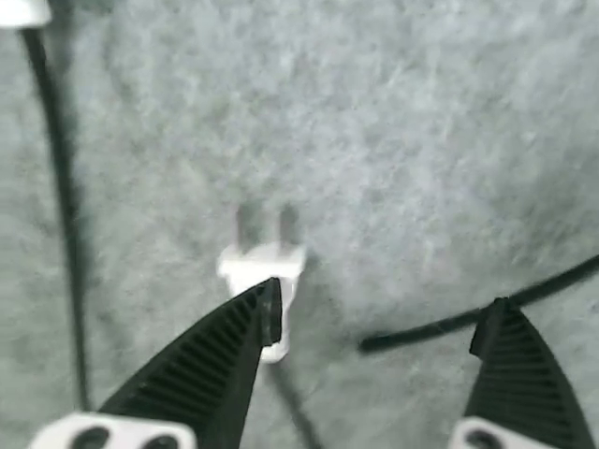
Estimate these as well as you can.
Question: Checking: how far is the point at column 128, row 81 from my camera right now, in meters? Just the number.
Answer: 0.106

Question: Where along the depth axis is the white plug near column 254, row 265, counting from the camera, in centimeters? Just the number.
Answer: 12.4

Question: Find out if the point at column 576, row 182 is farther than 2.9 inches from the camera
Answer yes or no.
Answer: yes

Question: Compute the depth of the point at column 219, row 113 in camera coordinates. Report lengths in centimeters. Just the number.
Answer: 10.8

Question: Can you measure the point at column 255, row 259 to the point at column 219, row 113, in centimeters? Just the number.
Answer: 4.3

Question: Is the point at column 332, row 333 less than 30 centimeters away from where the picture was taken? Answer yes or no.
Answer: yes

